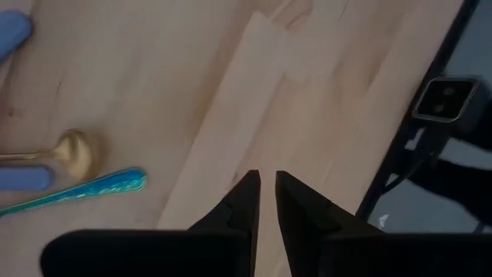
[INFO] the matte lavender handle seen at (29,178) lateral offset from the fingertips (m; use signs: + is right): -0.17
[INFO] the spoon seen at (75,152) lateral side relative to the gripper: left
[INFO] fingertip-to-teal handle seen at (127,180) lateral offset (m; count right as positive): -0.11
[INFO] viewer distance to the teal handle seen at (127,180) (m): 0.20
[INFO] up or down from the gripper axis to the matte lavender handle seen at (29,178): down
